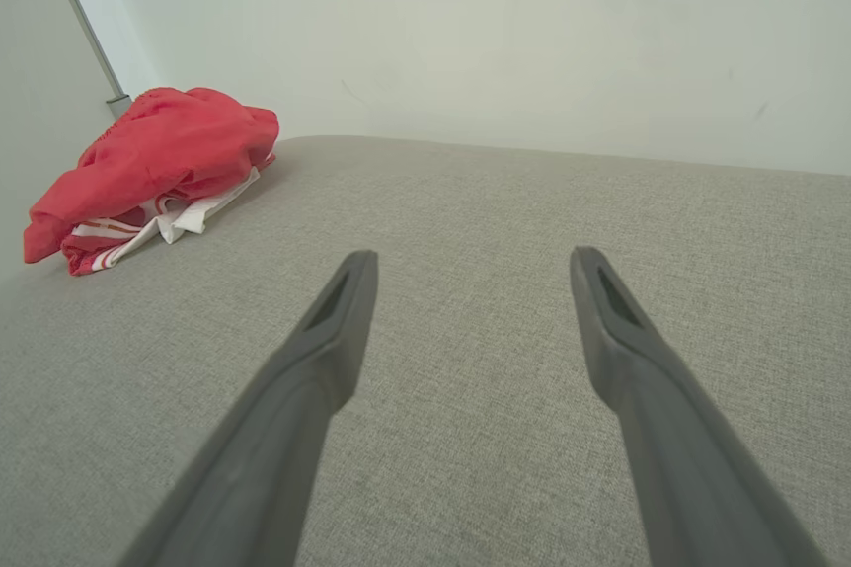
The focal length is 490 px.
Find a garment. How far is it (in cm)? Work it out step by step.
Location: (156, 163)
Edge pixels: (24, 242), (245, 106)
Size in the image = √((245 − 24)² + (242 − 106)²) = 259 px
True size ≈ 21.0 cm
Distance = focal length × true size ÷ size in the image = 490 × 21.0 ÷ 259 = 39.7 cm
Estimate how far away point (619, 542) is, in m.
0.163
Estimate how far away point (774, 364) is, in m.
0.207
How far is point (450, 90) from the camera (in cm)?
68.3
